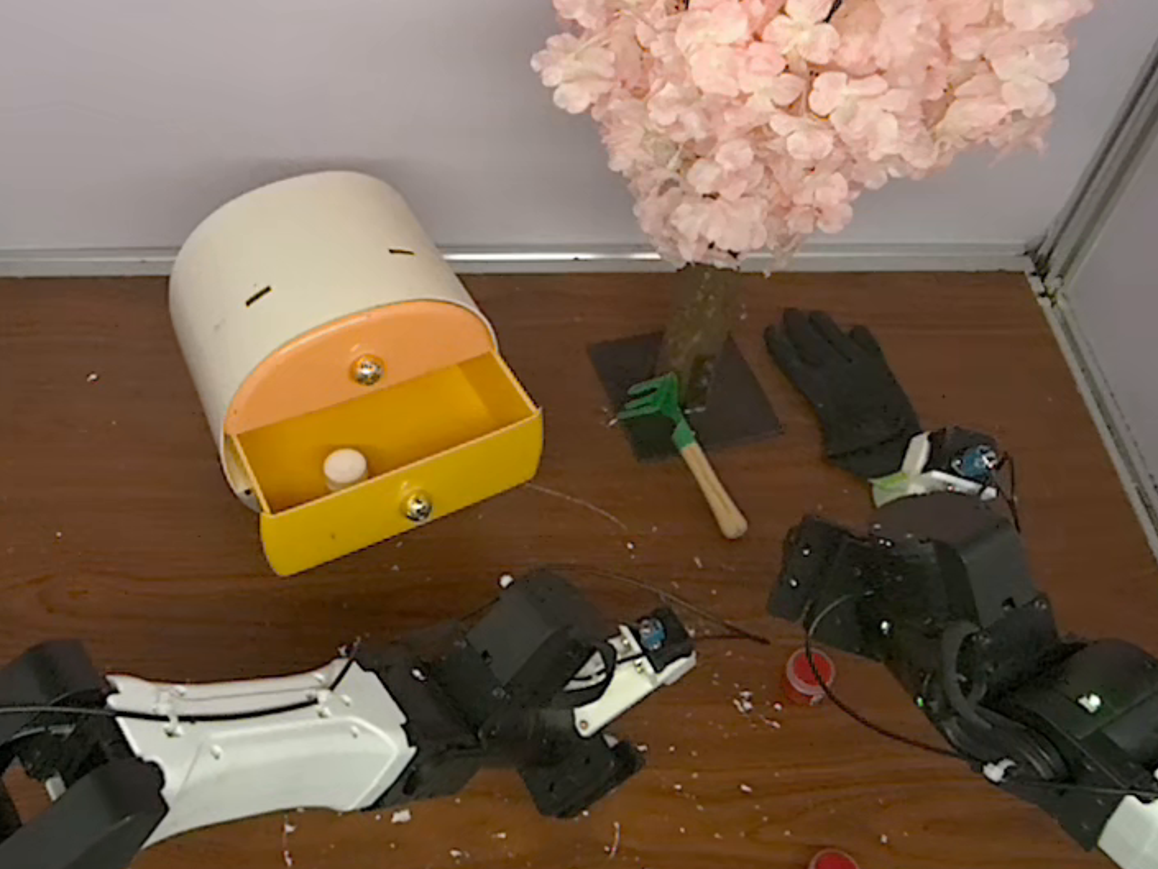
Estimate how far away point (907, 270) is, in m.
1.28
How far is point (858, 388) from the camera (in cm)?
111.6
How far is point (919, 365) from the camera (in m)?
1.14
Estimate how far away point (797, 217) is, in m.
0.85
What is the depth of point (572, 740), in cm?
76.1
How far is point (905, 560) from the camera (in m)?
0.59
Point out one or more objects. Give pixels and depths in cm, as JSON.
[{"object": "black tree base plate", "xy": [730, 406], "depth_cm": 110.5}]
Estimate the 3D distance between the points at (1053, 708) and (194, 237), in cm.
67.4
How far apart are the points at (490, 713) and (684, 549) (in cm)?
39.2
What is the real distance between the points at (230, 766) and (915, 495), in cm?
37.1
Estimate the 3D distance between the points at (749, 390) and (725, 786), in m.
0.38
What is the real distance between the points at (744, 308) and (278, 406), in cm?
54.6
